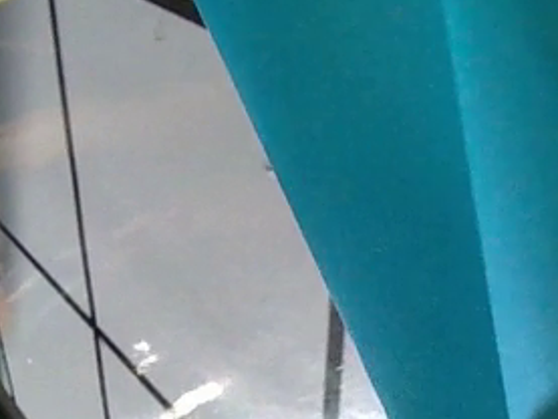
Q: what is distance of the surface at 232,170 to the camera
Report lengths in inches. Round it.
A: 5 in
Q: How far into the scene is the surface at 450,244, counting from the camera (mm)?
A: 96 mm
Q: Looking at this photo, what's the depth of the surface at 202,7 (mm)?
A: 126 mm
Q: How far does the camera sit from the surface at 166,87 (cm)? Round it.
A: 15 cm
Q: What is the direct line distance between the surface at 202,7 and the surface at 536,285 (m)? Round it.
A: 0.07 m
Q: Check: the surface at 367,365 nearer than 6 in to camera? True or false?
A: true
